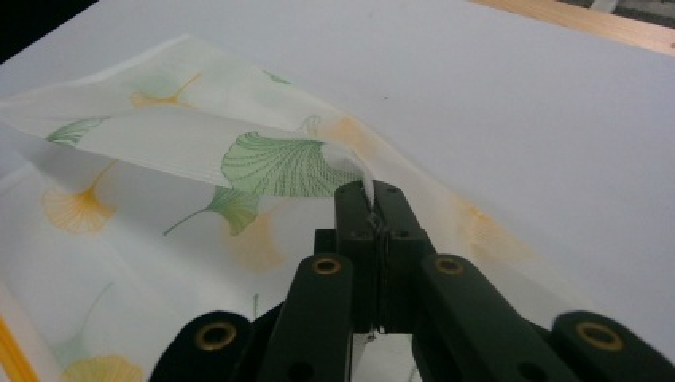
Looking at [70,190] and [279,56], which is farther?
[279,56]

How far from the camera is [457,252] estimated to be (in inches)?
7.43

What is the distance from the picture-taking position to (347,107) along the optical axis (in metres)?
0.253

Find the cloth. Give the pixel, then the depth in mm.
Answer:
[198,182], 234 mm

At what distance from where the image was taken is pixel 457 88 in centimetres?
25.1

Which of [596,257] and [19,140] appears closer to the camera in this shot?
[596,257]

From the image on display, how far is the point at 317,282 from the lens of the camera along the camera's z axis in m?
0.068

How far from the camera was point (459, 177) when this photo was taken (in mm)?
213

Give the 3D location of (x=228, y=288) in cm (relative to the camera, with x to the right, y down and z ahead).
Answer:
(-6.1, 5.5, 19.4)

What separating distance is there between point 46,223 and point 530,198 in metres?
0.313

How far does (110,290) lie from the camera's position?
0.665 feet

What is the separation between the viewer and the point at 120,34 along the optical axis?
13.21 inches

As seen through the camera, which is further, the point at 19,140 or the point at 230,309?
the point at 19,140

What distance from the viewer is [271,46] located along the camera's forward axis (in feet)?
0.981

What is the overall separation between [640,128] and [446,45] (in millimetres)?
142

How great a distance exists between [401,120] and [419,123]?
1.2cm

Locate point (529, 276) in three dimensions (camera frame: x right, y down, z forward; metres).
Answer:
(0.100, 0.044, 0.179)

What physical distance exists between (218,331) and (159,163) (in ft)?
0.656
